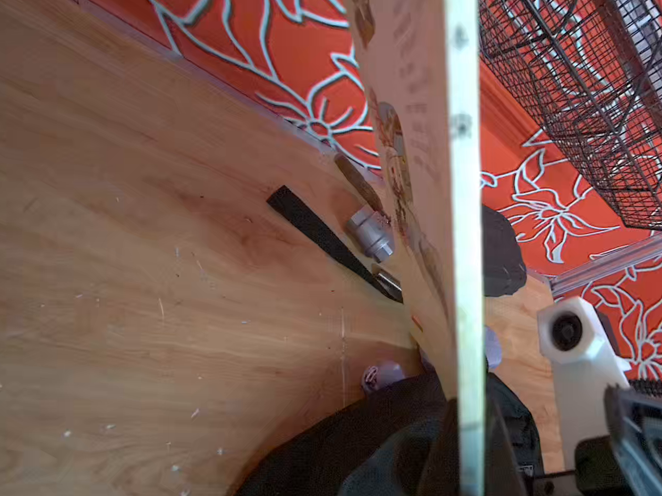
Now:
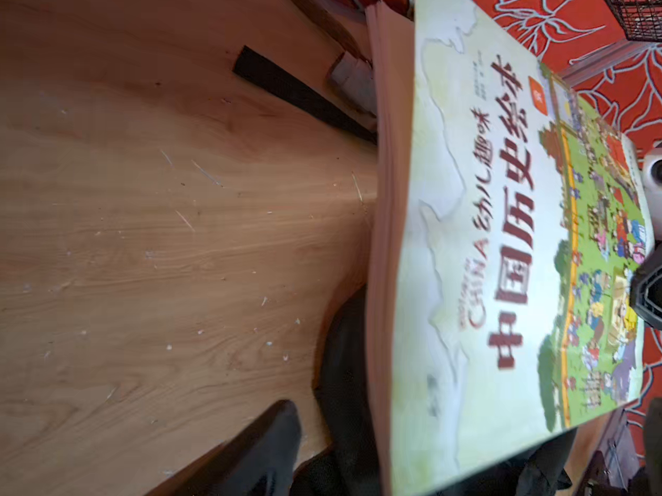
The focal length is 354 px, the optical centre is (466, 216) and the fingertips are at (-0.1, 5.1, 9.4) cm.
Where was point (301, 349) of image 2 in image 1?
[207, 490]
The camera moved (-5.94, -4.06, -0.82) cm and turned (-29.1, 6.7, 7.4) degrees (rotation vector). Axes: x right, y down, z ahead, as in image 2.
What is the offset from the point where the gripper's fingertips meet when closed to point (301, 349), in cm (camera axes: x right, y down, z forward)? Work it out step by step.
Same point in image 1: (207, 490)
Lens distortion: small, but non-square pixels can throw off triangulation
Estimated depth ≈ 30.2 cm
Right of the camera ≈ -14.1 cm
Down from the camera ≈ 10.7 cm
From the fingertips = (right, down, depth) − fingertips = (-14.1, 10.7, 30.2) − (-0.1, 5.1, 9.4) = (-14.0, 5.6, 20.8) cm
Between the fingers? no
